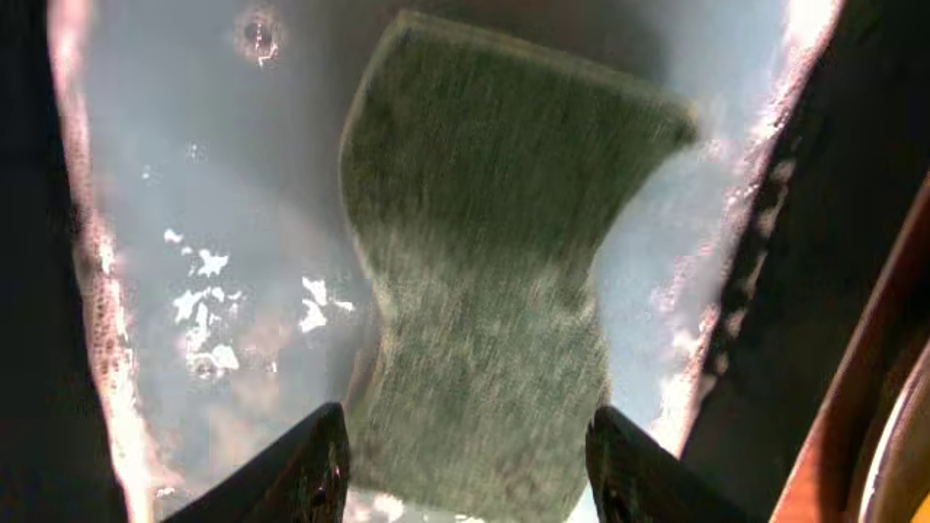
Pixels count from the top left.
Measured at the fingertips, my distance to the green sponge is six centimetres.
